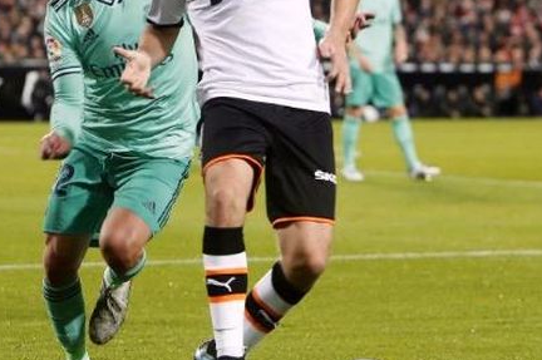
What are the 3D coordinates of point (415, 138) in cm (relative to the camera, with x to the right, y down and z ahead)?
(236, -67, 5769)

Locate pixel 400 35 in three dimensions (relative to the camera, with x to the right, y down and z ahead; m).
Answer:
(1.49, -1.66, 40.73)

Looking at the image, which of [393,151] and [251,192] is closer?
[251,192]

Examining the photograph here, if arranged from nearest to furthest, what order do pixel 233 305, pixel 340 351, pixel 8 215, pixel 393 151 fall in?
1. pixel 233 305
2. pixel 340 351
3. pixel 8 215
4. pixel 393 151

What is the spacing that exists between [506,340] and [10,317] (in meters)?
3.06

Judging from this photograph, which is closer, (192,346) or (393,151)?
(192,346)

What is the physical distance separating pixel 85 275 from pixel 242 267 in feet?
31.2

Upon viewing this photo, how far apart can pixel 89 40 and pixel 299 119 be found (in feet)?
5.76

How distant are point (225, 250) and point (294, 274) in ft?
1.50

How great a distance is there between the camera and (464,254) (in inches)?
1041

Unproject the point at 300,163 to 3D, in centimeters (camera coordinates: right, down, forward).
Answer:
(12, -7, 1458)

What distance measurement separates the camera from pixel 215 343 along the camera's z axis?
14341 mm

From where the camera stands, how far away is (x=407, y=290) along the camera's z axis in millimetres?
22490

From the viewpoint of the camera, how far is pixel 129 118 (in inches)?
637

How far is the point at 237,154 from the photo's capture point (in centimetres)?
1437

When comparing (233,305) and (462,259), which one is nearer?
(233,305)

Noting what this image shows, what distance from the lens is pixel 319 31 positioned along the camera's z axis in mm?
15976

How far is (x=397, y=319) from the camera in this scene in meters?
19.9

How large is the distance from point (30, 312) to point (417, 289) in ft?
10.7

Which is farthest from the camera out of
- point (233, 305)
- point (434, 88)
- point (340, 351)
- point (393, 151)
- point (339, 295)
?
point (434, 88)

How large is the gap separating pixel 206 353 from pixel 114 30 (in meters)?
2.17

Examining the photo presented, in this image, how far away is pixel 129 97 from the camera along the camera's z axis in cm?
1619

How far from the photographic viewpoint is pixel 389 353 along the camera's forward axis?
1744 centimetres
